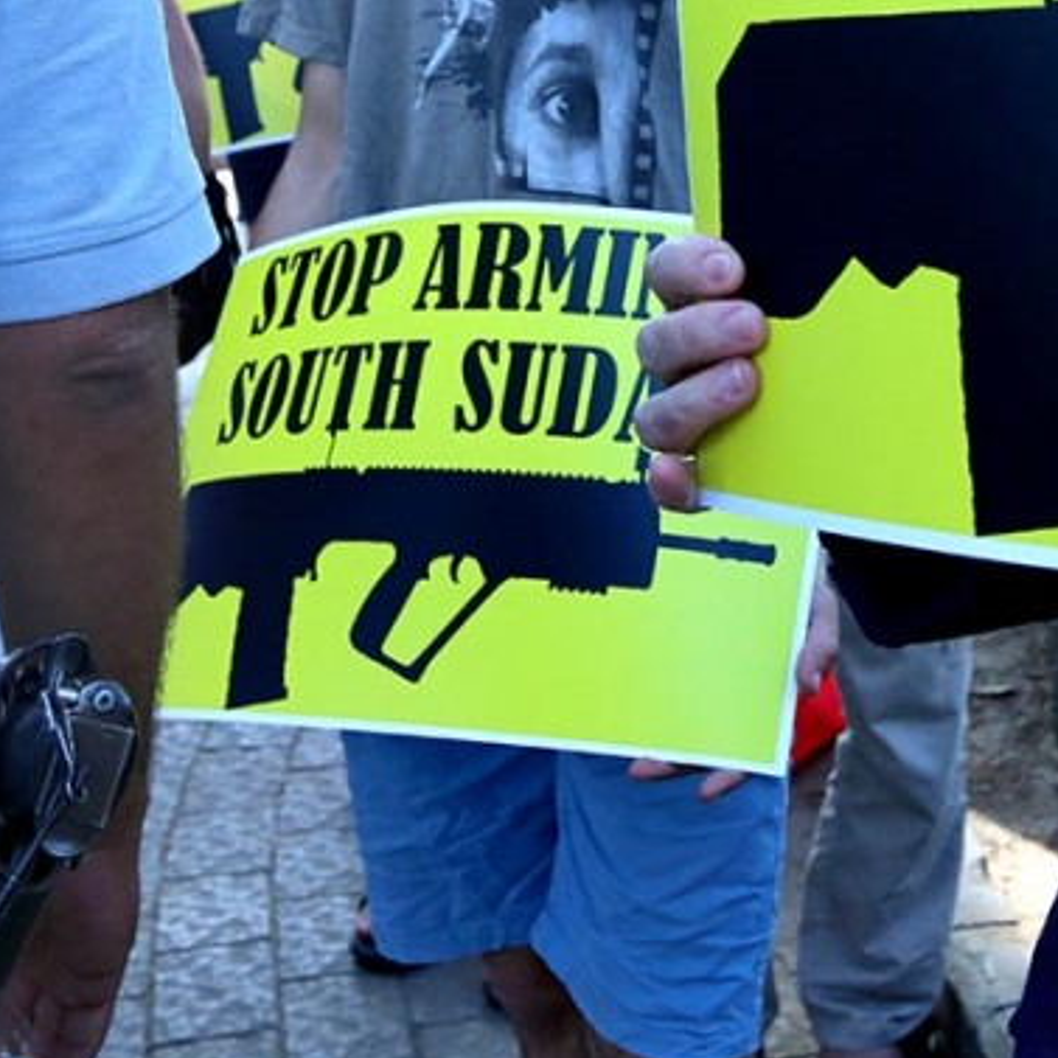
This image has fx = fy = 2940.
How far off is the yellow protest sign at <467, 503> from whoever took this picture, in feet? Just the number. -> 6.3
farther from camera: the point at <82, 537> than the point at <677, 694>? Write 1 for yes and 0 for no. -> 0
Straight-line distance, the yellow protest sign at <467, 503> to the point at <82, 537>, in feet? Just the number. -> 1.3
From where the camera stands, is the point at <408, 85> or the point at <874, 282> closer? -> point at <874, 282>
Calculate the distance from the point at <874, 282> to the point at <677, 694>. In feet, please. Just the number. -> 1.9
